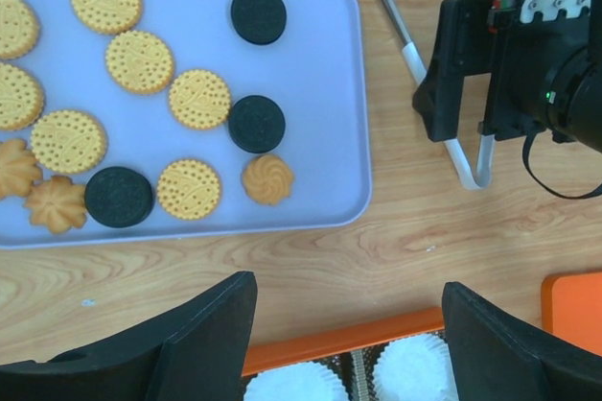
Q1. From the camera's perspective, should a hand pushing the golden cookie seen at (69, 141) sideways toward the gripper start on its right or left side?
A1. left

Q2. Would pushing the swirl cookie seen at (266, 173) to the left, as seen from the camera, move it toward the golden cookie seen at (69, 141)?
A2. yes

